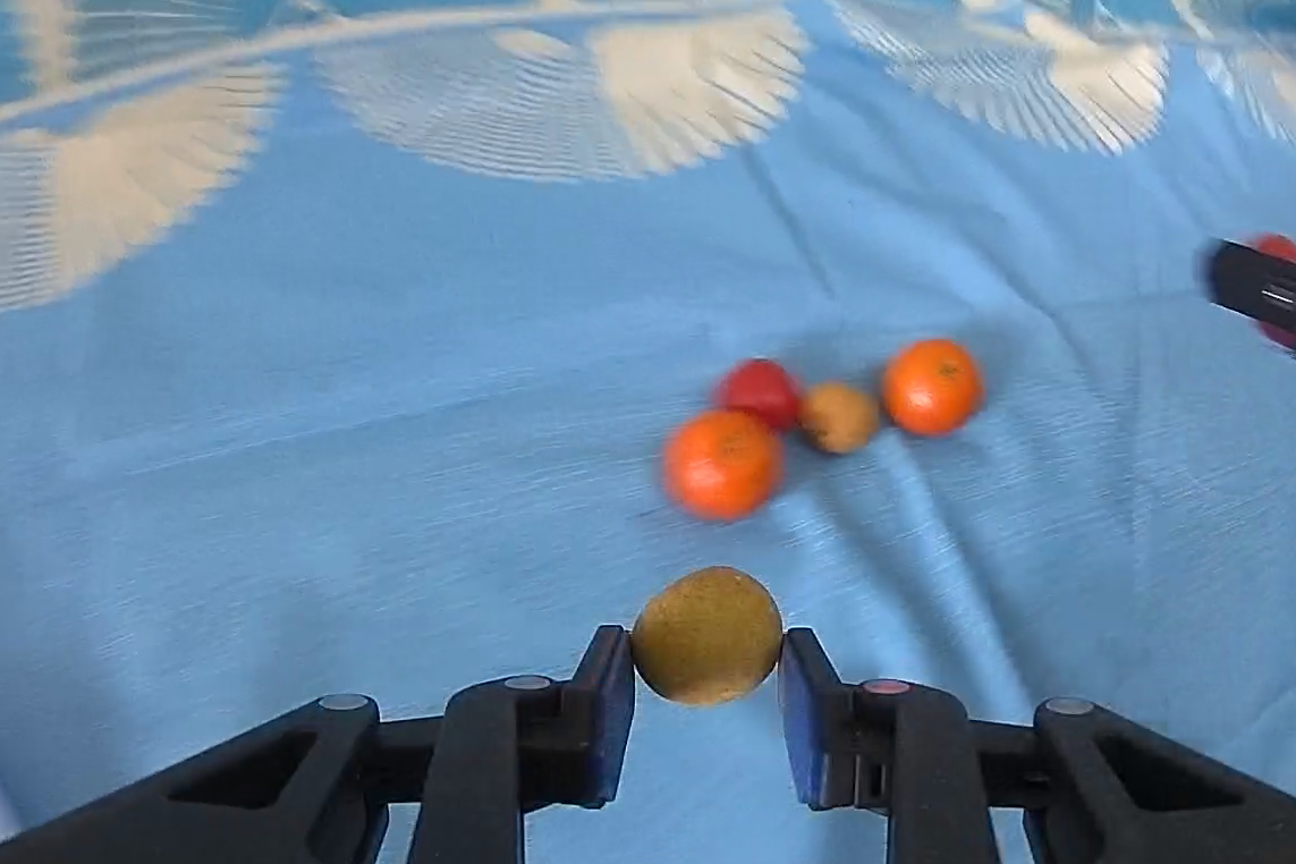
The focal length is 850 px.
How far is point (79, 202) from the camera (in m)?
0.317
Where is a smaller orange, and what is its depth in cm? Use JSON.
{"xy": [932, 389], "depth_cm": 30.9}
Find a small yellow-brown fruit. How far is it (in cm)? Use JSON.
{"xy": [711, 635], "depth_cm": 13.9}
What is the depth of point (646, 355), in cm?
32.5
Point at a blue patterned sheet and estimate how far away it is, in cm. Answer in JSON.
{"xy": [264, 364], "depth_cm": 29.6}
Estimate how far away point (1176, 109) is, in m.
0.505
